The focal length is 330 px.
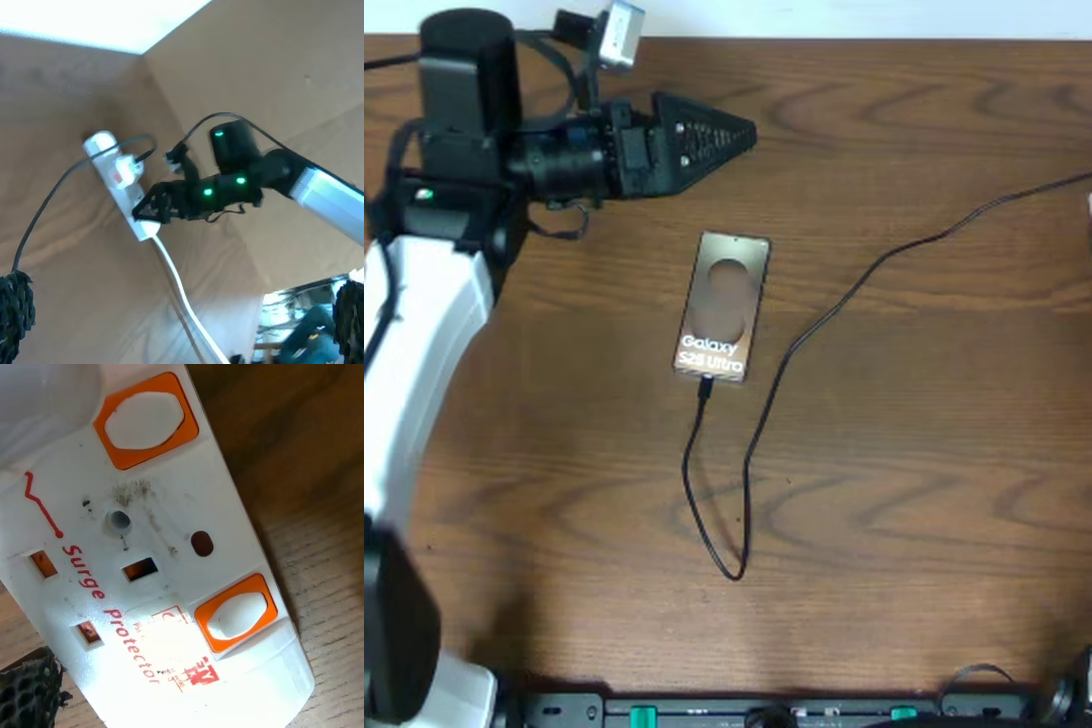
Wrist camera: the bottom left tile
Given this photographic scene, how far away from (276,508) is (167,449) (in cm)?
4.2

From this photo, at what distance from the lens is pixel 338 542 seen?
0.102 meters

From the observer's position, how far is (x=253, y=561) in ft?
0.280

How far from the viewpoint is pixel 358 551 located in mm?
102

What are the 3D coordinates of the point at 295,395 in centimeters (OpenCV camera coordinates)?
(3.2, -4.2, 8.9)

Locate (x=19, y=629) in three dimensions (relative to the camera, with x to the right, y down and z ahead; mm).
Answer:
(-58, 30, 125)

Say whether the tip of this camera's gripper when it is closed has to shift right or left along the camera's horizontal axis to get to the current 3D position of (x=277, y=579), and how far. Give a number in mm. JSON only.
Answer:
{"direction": "right", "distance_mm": 23}

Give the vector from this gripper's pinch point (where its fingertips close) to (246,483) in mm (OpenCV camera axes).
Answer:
(11, -53, 4)

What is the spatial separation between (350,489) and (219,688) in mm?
71

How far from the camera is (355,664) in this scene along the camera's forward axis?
0.117 meters

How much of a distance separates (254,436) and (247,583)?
4.3cm

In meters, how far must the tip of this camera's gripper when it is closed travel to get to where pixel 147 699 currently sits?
0.021

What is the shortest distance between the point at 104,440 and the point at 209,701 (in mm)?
76

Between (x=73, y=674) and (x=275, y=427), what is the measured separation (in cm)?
9.2

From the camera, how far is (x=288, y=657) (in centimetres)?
9.3

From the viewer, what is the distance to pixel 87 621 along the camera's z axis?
90 millimetres

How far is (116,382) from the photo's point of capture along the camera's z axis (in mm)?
72

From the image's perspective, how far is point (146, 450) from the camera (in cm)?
7.5

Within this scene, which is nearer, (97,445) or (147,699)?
(97,445)

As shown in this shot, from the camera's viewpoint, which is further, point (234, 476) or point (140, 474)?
point (234, 476)

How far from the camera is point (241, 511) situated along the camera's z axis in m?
0.083

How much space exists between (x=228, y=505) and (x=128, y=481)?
2.5cm

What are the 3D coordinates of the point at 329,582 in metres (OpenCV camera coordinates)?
(0.050, 0.012, 0.107)

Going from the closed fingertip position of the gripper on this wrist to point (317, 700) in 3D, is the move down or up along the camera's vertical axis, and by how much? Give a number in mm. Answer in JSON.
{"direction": "down", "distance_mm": 26}
